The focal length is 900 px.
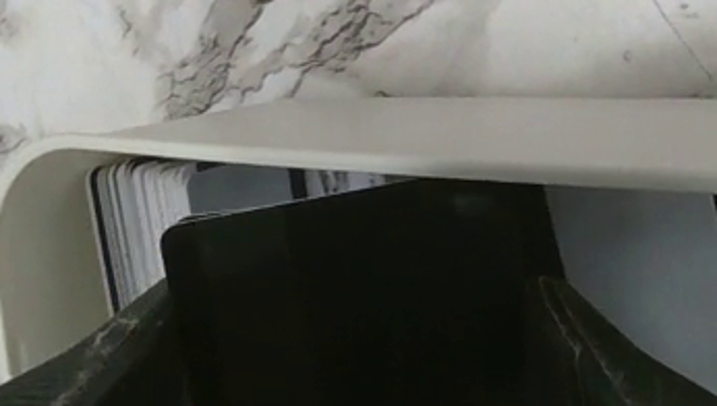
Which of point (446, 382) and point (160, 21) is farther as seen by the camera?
point (160, 21)

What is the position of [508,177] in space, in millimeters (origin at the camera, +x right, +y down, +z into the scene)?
(22, -4, 129)

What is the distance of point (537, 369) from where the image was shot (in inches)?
5.22

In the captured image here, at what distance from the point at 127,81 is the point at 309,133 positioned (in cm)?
12.0

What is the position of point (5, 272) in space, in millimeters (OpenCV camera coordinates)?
(-73, 14, 191)

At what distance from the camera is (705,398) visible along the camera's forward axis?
9.3cm

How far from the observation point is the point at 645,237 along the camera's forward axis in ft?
0.583

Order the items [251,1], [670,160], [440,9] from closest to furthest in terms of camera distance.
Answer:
[670,160], [440,9], [251,1]

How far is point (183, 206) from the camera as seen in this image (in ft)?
0.620

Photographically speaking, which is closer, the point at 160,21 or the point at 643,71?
the point at 643,71

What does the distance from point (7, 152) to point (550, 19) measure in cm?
19.7

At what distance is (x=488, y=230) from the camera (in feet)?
0.468

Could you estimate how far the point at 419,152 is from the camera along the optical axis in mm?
140

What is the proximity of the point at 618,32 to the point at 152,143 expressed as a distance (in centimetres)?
10.0

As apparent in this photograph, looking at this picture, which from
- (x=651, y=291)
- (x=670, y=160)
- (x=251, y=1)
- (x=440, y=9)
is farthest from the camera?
(x=251, y=1)

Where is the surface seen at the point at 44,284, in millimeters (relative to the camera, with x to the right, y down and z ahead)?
(-67, 18, 197)

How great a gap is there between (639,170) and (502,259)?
0.107 ft

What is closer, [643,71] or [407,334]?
[407,334]

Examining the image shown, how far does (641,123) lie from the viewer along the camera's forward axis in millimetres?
154

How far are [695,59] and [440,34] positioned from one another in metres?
0.060

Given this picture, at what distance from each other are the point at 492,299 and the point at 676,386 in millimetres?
49

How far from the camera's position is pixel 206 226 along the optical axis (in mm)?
134

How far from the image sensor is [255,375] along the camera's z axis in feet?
0.444
